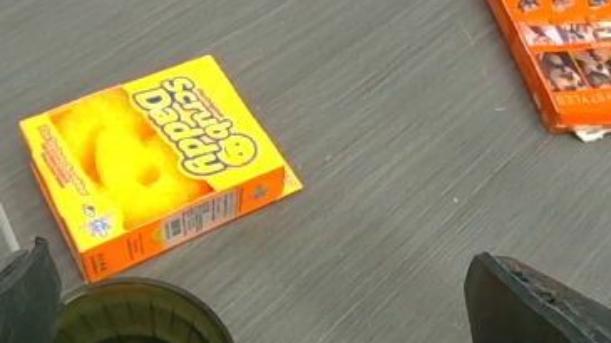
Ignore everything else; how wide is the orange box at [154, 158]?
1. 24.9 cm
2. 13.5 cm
2.
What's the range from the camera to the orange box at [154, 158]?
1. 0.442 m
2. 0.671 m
1.
